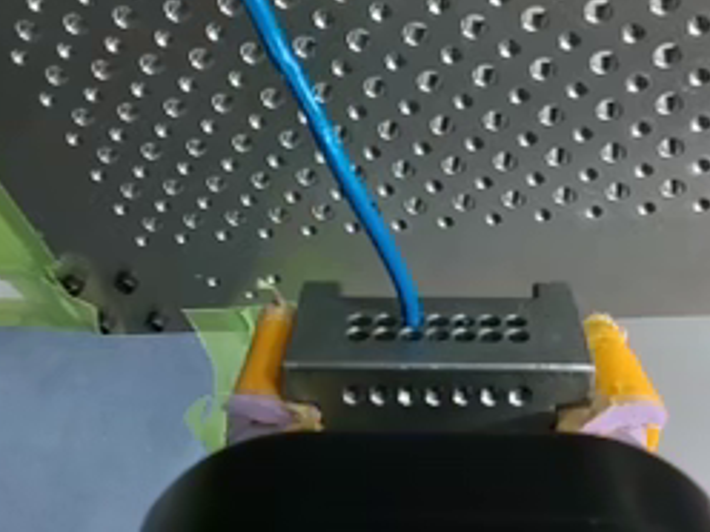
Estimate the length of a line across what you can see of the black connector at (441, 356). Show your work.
Real size: about 4.1 cm
Opposite edges: (285, 354), (591, 358)
Size in the image = sqrt((591 - 285)^2 + (358 - 354)^2) = 306 px
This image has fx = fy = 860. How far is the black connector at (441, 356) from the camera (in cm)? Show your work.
Distance from the camera = focal length * real size / size in the image = 860 * 4.1 / 306 = 11.5 cm
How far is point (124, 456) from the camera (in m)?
0.60
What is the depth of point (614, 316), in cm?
38.1
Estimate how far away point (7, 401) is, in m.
0.59
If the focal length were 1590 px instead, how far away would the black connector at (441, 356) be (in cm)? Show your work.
Distance from the camera = focal length * real size / size in the image = 1590 * 4.1 / 306 = 21.3 cm
